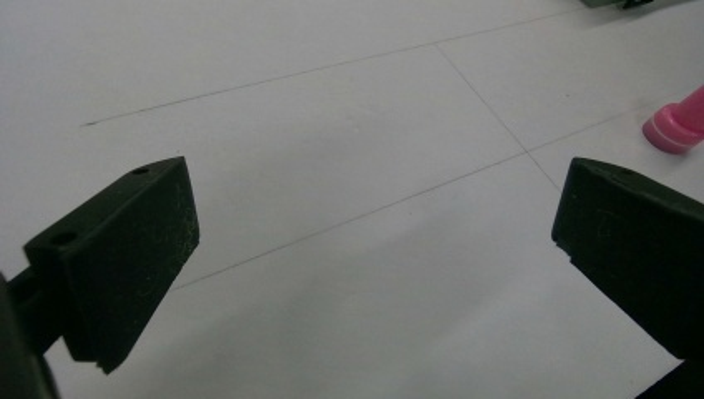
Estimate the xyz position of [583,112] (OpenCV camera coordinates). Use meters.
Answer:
(0.136, -0.052, 0.211)

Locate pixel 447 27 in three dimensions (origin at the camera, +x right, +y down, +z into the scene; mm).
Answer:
(63, -114, 238)

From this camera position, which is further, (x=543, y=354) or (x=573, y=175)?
(x=543, y=354)

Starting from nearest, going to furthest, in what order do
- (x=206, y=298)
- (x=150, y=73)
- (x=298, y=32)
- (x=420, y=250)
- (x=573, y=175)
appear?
1. (x=573, y=175)
2. (x=206, y=298)
3. (x=420, y=250)
4. (x=150, y=73)
5. (x=298, y=32)

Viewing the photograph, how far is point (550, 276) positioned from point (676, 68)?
203mm

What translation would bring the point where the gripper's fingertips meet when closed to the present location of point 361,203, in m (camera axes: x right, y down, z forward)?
(-0.001, 0.006, 0.055)

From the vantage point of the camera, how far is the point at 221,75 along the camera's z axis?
0.193 m

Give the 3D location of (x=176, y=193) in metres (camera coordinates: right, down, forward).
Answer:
(-0.039, -0.001, 0.081)

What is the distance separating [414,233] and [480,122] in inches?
3.21

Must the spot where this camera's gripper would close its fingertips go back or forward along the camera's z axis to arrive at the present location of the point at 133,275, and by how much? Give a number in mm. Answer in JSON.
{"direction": "back", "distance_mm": 42}

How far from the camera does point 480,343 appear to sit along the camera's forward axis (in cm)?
13.8

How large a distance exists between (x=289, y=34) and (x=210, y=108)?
0.073m

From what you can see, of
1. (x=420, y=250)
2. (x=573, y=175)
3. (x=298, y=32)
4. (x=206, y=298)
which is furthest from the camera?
(x=298, y=32)

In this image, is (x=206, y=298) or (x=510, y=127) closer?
(x=206, y=298)

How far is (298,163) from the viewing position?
0.170 metres

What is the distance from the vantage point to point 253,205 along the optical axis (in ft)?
0.513

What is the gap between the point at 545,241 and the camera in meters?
0.164

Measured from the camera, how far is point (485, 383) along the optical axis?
5.14 inches

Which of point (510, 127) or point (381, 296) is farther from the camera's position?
point (510, 127)

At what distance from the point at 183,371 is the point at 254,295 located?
34 millimetres

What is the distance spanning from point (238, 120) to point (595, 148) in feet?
0.629

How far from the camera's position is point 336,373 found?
127mm

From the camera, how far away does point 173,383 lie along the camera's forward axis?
119 millimetres

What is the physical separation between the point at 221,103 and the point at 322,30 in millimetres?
83

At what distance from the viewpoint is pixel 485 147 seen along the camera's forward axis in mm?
188

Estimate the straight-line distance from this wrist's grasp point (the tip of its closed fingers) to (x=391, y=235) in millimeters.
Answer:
54

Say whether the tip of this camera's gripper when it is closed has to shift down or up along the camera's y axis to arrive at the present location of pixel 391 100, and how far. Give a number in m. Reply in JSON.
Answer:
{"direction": "up", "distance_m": 0.050}
